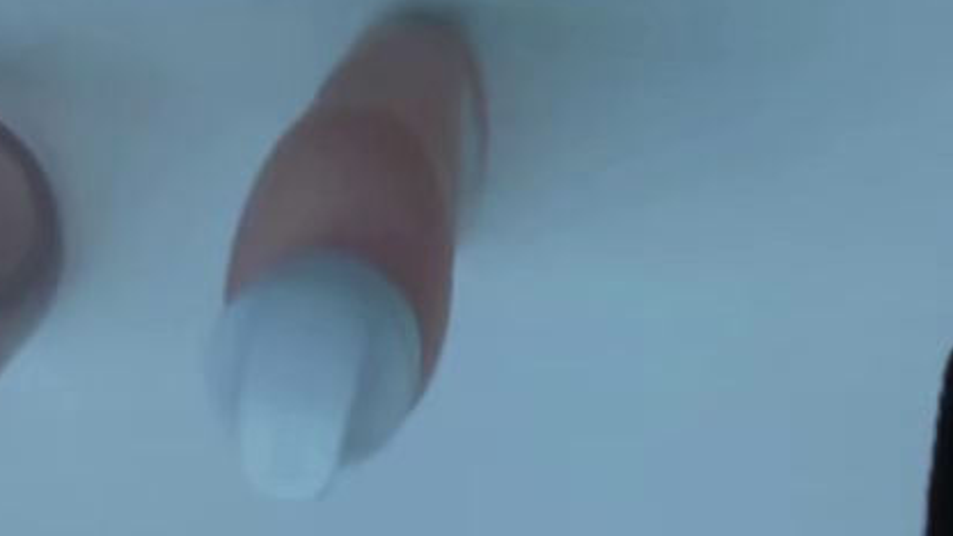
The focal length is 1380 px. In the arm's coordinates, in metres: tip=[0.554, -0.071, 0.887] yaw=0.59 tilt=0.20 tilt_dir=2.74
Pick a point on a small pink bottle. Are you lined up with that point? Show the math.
Small pink bottle: at (333, 326)
Going straight down, the gripper lands at: (443, 151)
Error right in the image ≈ -0.011 m
Error up in the image ≈ -0.009 m
Image right, in the arm's axes = (cos(yaw), sin(yaw)) = (cos(0.59), sin(0.59)) = (0.831, 0.556)
Image up, in the arm's axes = (-sin(yaw), cos(yaw)) = (-0.556, 0.831)
Move = error right × image right + error up × image up = -0.011 × (0.831, 0.556) + (-0.009) × (-0.556, 0.831) = (-0.004, -0.014) m
Goal = tip + move = (0.554, -0.071) + (-0.004, -0.014) = (0.550, -0.085) m
Length of the move = √((-0.004)² + (-0.014)²) = 0.015 m
Lined up (within 0.02 m)? 0.015 < 0.02, so yes
